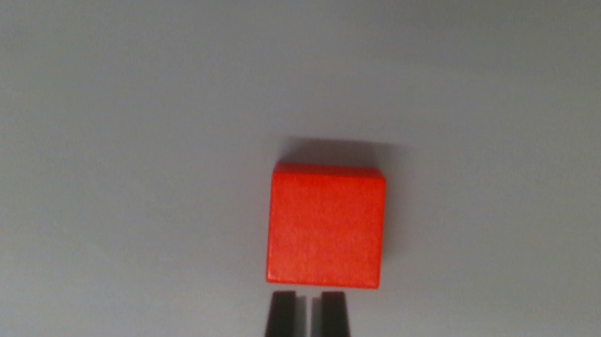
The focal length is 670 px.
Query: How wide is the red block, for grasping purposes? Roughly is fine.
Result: about 0.04 m
